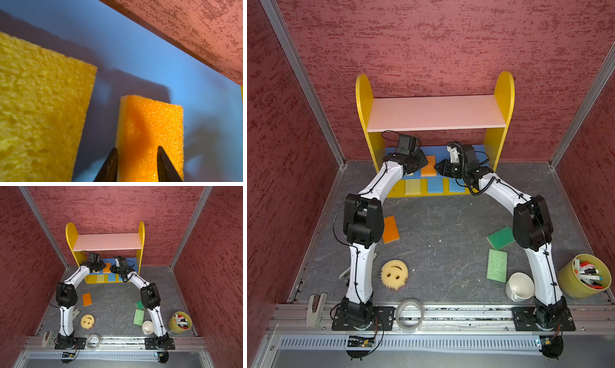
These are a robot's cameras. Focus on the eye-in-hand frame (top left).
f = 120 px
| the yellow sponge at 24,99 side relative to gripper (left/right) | Left |
